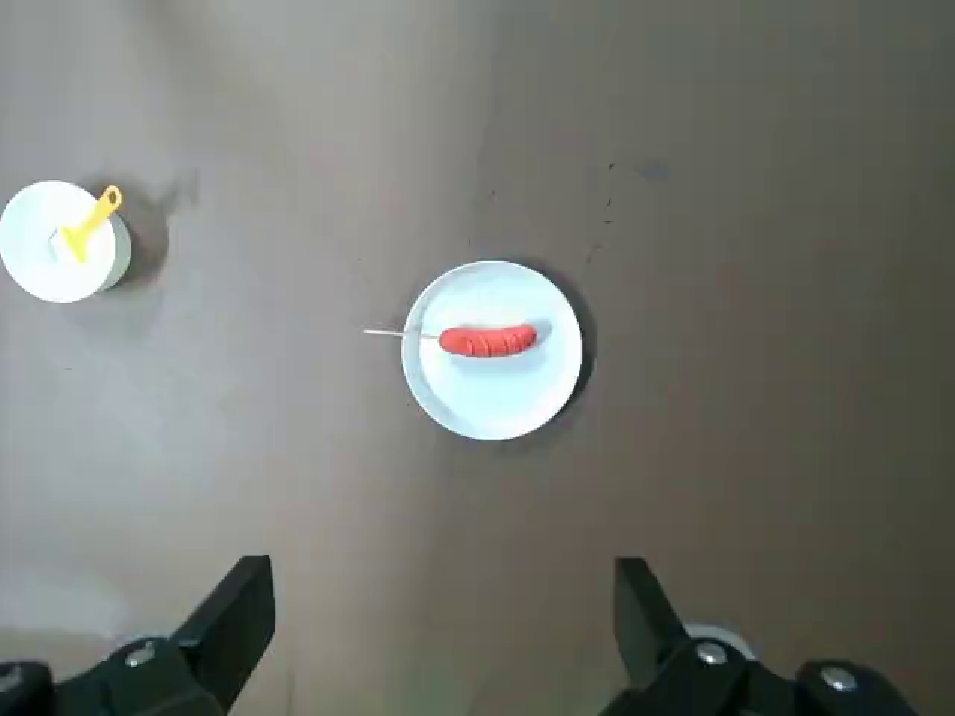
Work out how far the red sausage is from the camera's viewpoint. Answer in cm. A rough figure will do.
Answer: 58
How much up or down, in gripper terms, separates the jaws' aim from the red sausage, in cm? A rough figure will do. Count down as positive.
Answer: -2
